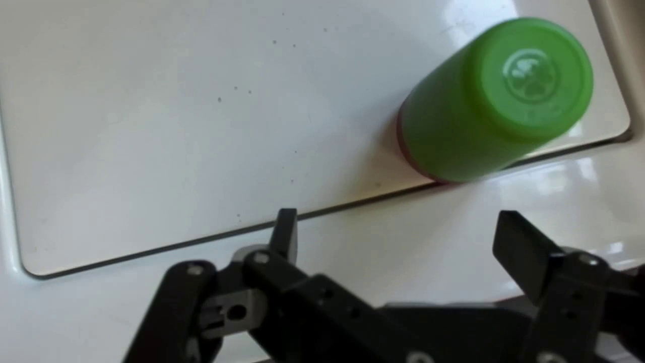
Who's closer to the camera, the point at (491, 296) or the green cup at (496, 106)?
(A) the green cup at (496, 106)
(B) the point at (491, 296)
(A) the green cup at (496, 106)
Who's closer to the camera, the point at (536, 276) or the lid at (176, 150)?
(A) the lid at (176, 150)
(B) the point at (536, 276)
(B) the point at (536, 276)
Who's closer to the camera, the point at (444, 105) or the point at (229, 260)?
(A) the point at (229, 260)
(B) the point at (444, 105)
(B) the point at (444, 105)
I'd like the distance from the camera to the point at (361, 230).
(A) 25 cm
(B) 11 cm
(A) 25 cm
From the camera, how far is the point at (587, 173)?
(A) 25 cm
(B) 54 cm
(A) 25 cm
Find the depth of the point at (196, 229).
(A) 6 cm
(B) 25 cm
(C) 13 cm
(B) 25 cm
